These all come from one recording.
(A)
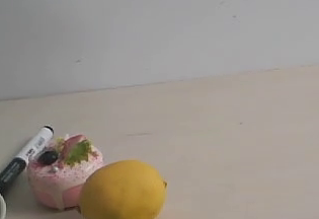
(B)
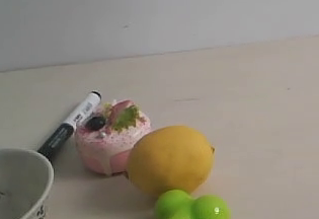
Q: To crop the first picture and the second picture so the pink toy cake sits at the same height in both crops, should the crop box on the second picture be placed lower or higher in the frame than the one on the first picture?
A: higher
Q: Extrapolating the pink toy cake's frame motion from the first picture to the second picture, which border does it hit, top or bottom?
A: top
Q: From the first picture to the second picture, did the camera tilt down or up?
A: down
